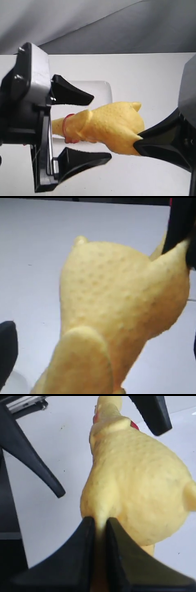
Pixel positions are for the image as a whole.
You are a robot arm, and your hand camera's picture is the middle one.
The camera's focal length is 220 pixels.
Operator: Can you estimate how far point x=130, y=273 is from point x=8, y=301 (centimeters)? Round it.
Robot: Close to 37 centimeters.
Operator: I'm wondering how far point x=166, y=384 is from the chicken located at x=119, y=301. Report lengths in centimeters. Round it.
Robot: Best guess: 26 centimeters.
Operator: What's the distance from my viewpoint to the chicken located at x=119, y=301 (centimeters)? Round it.
Robot: Its depth is about 10 centimeters.
Operator: Distance of point x=166, y=384 from the lens (centimeters)? Round it.
Robot: Around 31 centimeters.
Operator: point x=54, y=220 further than 100 centimeters from cam
Answer yes or no.
Robot: No
